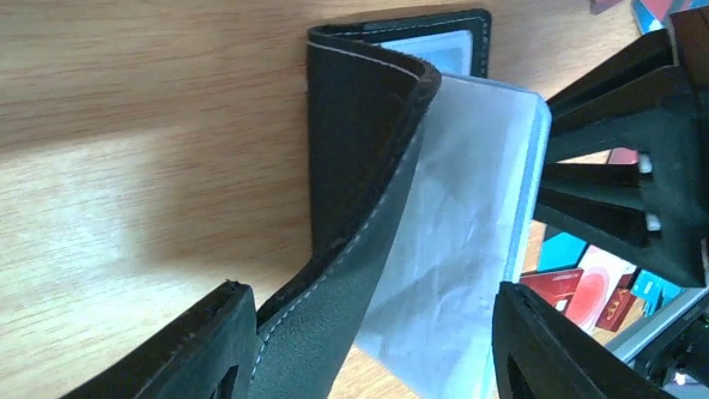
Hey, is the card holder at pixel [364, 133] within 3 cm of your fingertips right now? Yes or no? no
